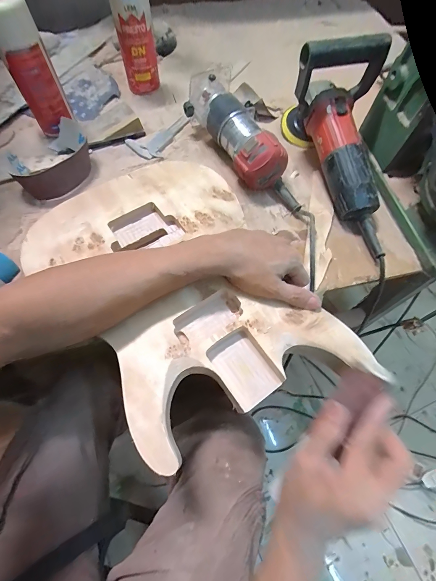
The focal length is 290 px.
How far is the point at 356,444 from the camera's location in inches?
9.98

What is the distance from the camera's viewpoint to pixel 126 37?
51.6cm

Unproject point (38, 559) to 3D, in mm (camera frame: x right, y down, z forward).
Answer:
(-242, 364, 387)

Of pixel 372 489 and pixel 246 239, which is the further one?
pixel 246 239

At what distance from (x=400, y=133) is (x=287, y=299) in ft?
1.091

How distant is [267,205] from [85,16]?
68.3cm

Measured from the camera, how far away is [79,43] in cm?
65.1

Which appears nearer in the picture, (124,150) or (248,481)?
(248,481)

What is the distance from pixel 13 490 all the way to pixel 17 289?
1.103 feet

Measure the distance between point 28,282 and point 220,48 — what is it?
27.66 inches

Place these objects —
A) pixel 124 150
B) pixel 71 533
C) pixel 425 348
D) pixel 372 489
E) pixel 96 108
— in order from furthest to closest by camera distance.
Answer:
pixel 425 348
pixel 96 108
pixel 124 150
pixel 71 533
pixel 372 489

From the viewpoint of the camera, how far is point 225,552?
0.334m

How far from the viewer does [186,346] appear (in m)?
0.320

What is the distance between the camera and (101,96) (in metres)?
0.580

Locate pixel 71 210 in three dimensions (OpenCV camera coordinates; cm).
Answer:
(-20.4, -11.1, 40.0)

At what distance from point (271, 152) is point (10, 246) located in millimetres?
407

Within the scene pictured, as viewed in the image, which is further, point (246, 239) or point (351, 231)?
point (351, 231)

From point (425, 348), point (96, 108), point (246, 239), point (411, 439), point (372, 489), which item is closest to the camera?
point (372, 489)

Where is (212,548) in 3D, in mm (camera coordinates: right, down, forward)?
(-7, 302, 336)

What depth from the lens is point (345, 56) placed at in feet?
1.345

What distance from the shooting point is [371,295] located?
0.934 meters

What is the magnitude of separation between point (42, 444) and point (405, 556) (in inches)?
40.80

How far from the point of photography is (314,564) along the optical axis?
259 mm
